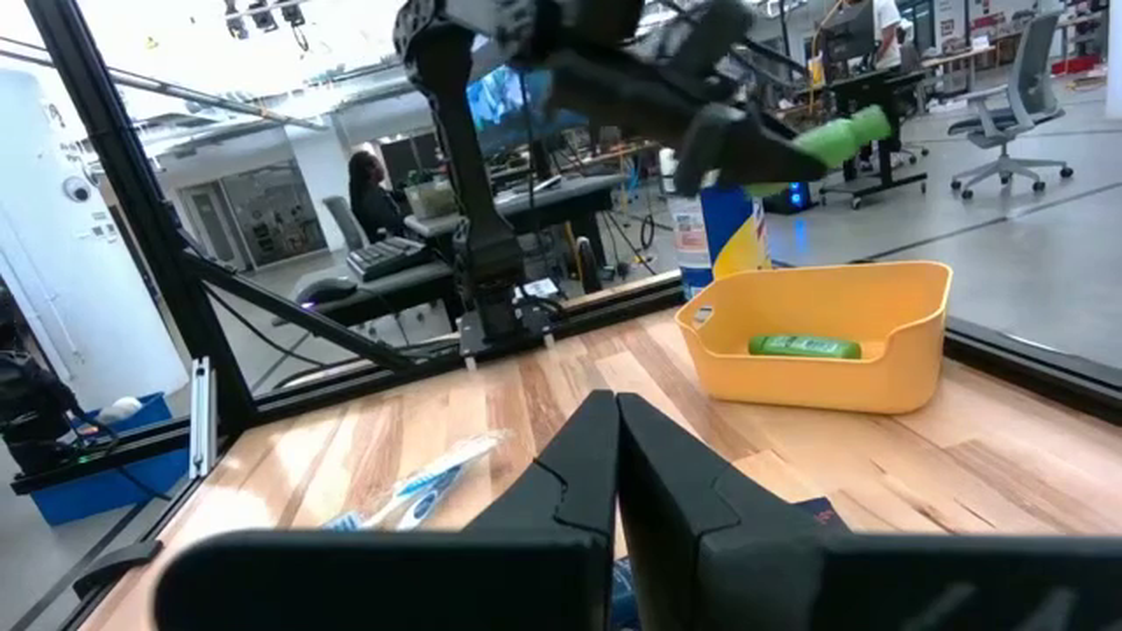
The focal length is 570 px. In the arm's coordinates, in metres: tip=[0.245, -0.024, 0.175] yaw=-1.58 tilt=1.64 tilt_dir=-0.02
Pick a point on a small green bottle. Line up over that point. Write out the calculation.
Small green bottle: at (831, 141)
Where the gripper would land: below the image
Error right in the image ≈ 0.189 m
Error up in the image ≈ 0.331 m
Image right, in the arm's axes = (cos(yaw), sin(yaw)) = (cos(-1.58), sin(-1.58)) = (-0.009, -1.000)
Image up, in the arm's axes = (-sin(yaw), cos(yaw)) = (1.000, -0.009)
Move = error right × image right + error up × image up = 0.189 × (-0.009, -1.000) + 0.331 × (1.000, -0.009) = (0.329, -0.192) m
New position = tip + move = (0.245, -0.024) + (0.329, -0.192) = (0.574, -0.216) m
Distance to move = √(0.329² + (-0.192)²) = 0.381 m
Lined up to begin with (within 0.02 m)? 0.381 ≥ 0.02, so no
